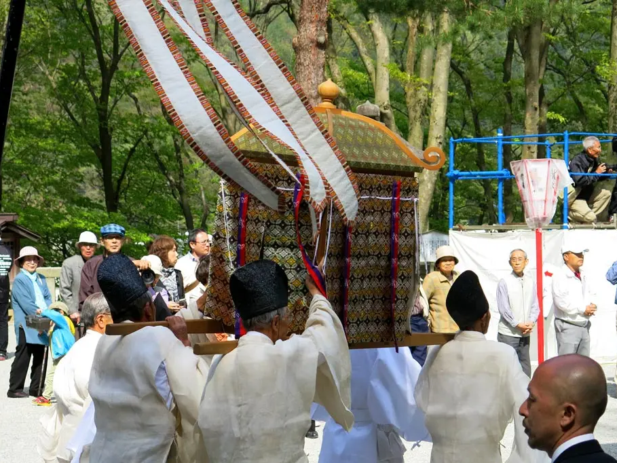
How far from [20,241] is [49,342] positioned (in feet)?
29.9

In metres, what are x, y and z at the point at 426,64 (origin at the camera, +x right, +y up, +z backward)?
(2.72, 3.85, -20.38)

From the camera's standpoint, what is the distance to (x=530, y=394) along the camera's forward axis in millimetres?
2709

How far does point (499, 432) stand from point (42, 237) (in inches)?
728

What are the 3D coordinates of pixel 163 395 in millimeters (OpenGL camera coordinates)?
(-639, -724, -3901)

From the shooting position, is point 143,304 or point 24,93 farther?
point 24,93

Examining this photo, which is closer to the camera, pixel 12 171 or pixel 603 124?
pixel 12 171

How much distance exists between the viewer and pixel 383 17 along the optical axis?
746 inches

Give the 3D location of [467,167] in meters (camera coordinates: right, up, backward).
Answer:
(5.15, 2.08, -28.72)

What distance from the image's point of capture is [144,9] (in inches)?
149

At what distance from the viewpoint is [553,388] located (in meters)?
2.62

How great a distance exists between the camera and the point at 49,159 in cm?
2373

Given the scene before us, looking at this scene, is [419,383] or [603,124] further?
[603,124]

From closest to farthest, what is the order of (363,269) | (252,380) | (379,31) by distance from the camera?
(252,380) < (363,269) < (379,31)

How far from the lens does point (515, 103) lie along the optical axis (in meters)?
28.0

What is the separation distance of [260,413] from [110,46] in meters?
23.3

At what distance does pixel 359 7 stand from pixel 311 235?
36.8 feet

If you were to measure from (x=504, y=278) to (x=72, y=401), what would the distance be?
6017 mm

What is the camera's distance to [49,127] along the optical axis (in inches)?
904

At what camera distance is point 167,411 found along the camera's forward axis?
3942mm

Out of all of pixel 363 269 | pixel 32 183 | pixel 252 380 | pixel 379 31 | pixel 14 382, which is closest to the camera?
pixel 252 380

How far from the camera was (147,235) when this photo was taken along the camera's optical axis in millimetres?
21751

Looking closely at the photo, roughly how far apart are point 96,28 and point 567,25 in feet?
45.6
